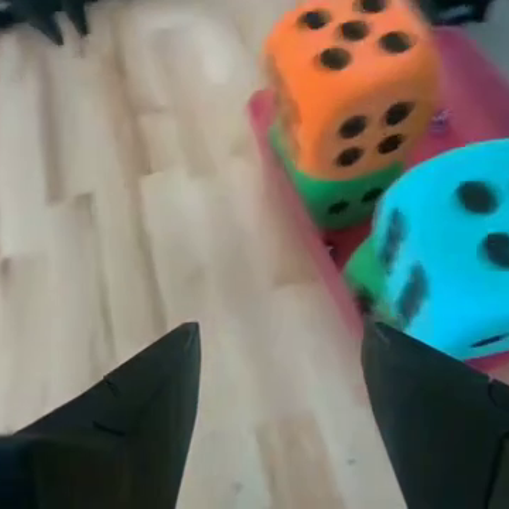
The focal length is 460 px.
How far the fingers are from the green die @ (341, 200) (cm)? 23
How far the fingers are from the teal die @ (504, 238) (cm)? 12
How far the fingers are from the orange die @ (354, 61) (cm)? 18
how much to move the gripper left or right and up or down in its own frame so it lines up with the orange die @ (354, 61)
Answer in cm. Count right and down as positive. (5, -7)
